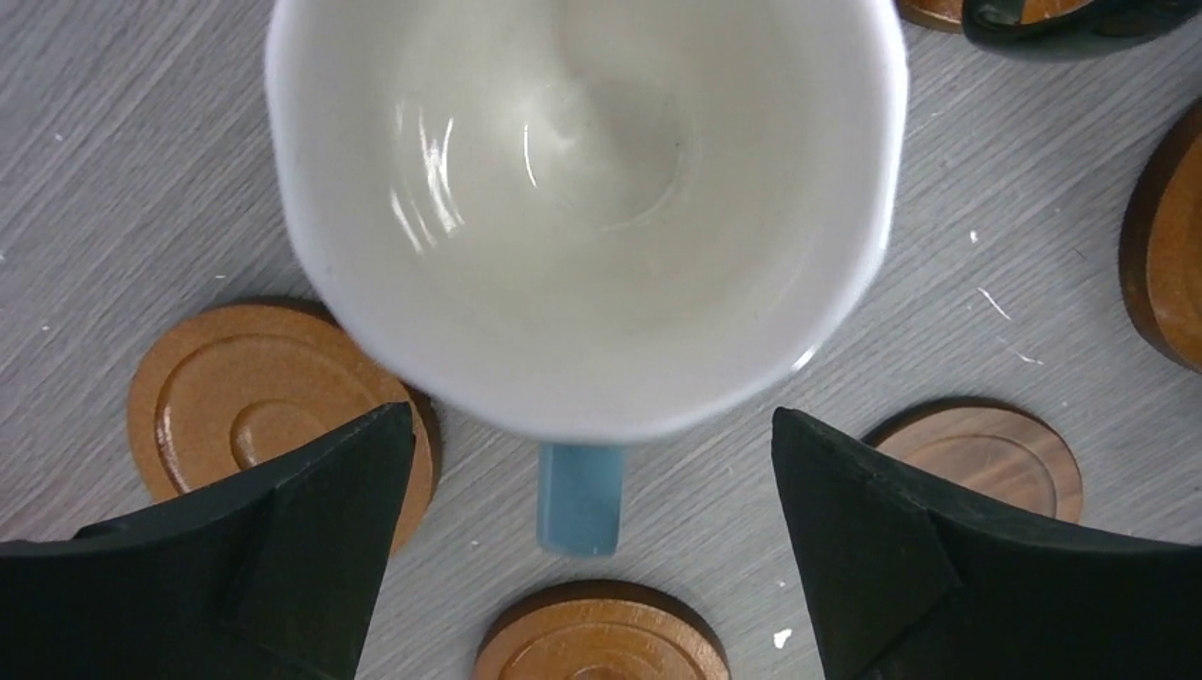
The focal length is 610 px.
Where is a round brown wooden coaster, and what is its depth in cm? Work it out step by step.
Location: (594, 629)
Endpoints: (491, 630), (709, 630)
Apparent size = 709 - 491 = 218 px
Real size: about 8.7 cm
Distance = focal length * real size / apparent size = 610 * 8.7 / 218 = 24.3 cm
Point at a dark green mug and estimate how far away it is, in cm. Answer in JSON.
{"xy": [1083, 34], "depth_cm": 10.4}
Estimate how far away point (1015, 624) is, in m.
0.062
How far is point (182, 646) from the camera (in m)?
0.068
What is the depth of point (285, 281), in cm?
20.7
